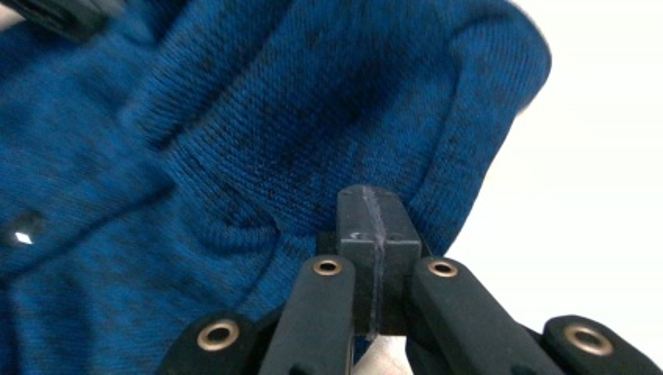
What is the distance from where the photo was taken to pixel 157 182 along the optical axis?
16.0 centimetres

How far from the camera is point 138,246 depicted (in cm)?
15.0

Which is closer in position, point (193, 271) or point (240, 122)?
point (240, 122)

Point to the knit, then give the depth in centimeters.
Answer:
(313, 117), 12.8 centimeters

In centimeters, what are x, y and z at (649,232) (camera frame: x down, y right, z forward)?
(1.6, 11.4, 12.1)

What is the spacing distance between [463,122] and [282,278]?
0.275ft

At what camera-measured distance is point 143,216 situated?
0.159 m

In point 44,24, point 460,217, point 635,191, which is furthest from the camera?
point 44,24

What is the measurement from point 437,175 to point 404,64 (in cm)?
4.8

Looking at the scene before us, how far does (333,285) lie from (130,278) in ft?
0.370

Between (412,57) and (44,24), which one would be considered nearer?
(412,57)

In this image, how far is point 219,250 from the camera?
137 millimetres

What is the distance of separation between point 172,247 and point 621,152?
0.189m

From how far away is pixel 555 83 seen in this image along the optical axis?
149 mm

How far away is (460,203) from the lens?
108 millimetres

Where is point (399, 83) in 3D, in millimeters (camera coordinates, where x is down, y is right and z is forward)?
(-41, 27, 134)

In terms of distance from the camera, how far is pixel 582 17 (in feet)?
0.533

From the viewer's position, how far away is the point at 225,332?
0.061 metres
